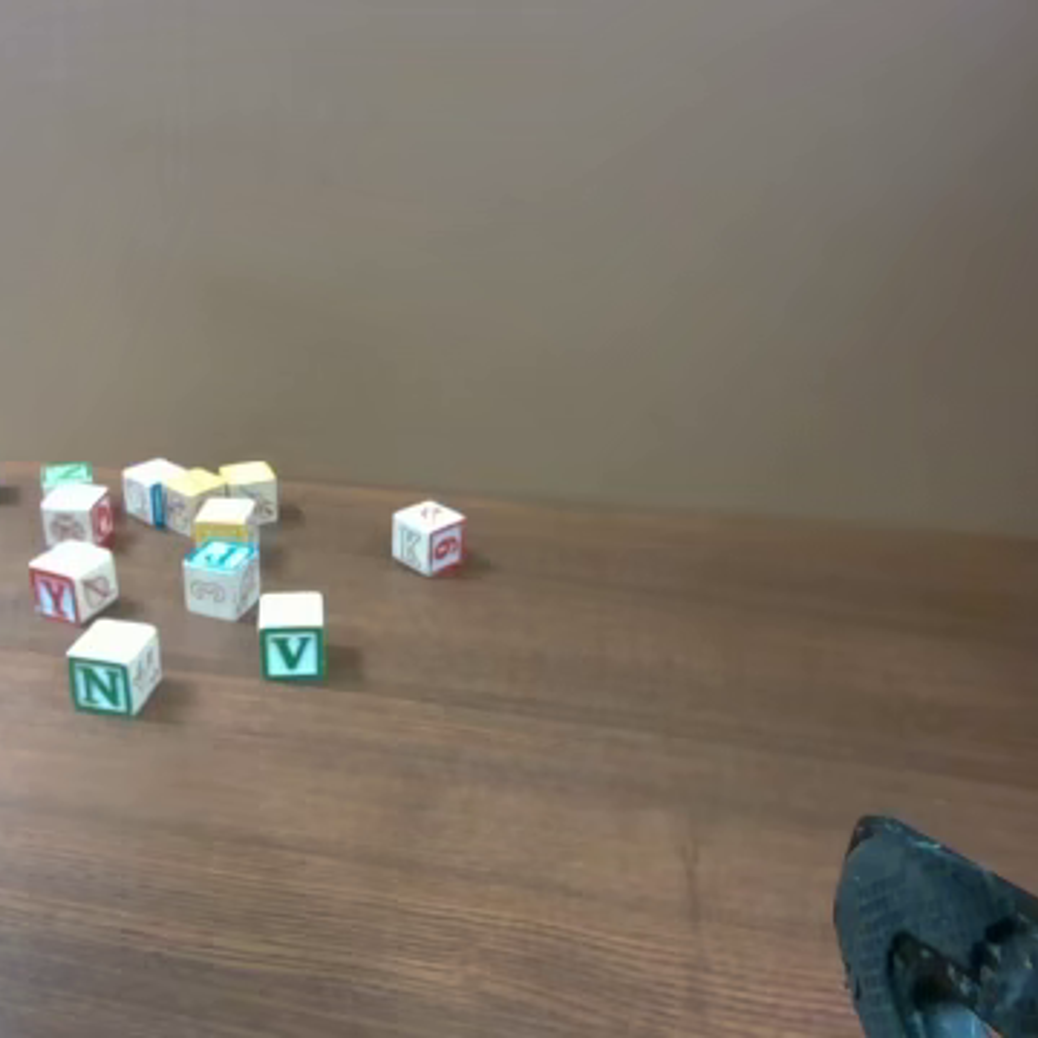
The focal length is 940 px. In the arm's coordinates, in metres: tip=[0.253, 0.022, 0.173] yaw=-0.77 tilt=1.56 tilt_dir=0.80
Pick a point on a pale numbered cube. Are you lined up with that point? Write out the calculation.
Pale numbered cube: pixel (73, 572)
Spot straight below the gripper: below the image
Gap right in the image ≈ -0.160 m
Gap up in the image ≈ 0.345 m
Image right, in the arm's axes = (cos(yaw), sin(yaw)) = (cos(-0.77), sin(-0.77)) = (0.718, -0.696)
Image up, in the arm's axes = (-sin(yaw), cos(yaw)) = (0.696, 0.718)
Move = gap right · image right + gap up · image up = -0.160 · (0.718, -0.696) + 0.345 · (0.696, 0.718) = (0.125, 0.359) m
New position = tip + move = (0.253, 0.022) + (0.125, 0.359) = (0.378, 0.381) m
Distance to move = √(0.125² + 0.359²) = 0.380 m
Lined up (within 0.02 m)? 0.380 ≥ 0.02, so no
